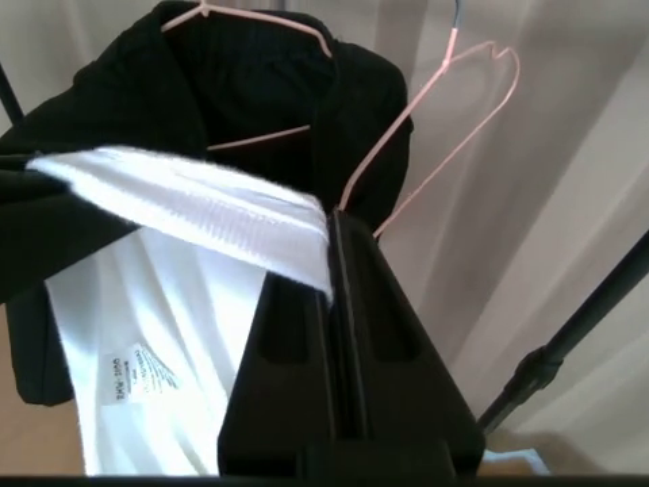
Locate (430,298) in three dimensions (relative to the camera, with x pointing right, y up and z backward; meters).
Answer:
(0.222, -0.116, -0.951)

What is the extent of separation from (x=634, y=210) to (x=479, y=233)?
20.9cm

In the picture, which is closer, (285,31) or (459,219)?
(285,31)

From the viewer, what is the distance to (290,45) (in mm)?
440

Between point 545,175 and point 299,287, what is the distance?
0.59 m

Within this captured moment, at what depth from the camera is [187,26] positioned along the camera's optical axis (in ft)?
1.24

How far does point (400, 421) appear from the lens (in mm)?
76

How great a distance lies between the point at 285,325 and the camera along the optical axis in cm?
9.7

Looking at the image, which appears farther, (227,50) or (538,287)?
(538,287)

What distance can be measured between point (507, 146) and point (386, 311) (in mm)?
615

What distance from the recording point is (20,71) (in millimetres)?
862

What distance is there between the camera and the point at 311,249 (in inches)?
4.55

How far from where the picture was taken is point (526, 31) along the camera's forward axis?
532mm

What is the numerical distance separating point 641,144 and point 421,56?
28.5 centimetres

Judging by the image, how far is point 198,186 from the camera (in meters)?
0.12

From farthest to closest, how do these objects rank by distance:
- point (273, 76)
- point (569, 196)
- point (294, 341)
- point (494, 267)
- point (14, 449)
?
point (14, 449), point (494, 267), point (569, 196), point (273, 76), point (294, 341)

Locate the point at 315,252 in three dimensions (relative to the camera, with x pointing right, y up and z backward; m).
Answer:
(-0.002, -0.002, -0.115)

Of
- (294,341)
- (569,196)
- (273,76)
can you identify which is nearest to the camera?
(294,341)

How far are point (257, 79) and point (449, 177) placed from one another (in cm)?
39.5

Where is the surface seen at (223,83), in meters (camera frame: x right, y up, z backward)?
(-0.101, 0.161, -0.439)

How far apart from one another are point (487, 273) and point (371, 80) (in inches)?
17.16

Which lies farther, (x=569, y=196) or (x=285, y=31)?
(x=569, y=196)

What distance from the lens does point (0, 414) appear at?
3.731ft
